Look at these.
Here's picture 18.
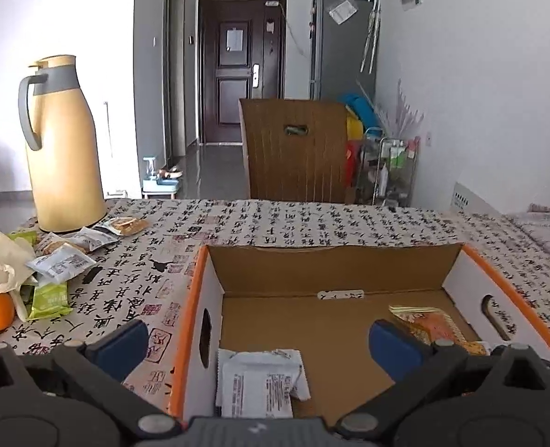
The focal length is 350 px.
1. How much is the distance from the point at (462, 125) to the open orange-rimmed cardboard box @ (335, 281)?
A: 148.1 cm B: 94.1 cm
A
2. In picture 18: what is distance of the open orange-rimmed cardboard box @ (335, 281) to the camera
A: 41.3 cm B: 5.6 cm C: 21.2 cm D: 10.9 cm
A
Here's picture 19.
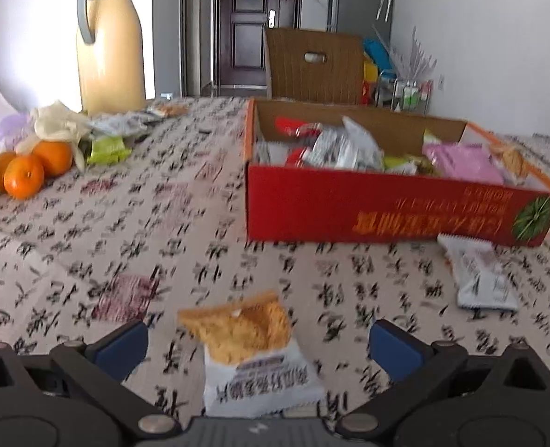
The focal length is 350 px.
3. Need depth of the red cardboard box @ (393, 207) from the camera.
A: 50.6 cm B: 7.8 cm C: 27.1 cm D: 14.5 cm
C
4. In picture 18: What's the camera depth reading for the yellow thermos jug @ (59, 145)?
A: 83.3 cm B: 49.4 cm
B
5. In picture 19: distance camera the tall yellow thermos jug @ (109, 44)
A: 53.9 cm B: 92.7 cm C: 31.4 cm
A
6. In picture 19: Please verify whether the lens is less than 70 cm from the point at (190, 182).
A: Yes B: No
A
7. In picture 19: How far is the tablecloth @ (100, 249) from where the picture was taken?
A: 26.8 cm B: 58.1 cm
A
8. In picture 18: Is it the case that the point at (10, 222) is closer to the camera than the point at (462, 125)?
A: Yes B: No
B
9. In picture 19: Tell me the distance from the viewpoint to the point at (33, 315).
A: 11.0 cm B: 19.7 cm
B
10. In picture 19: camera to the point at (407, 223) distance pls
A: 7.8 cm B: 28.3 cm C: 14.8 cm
B
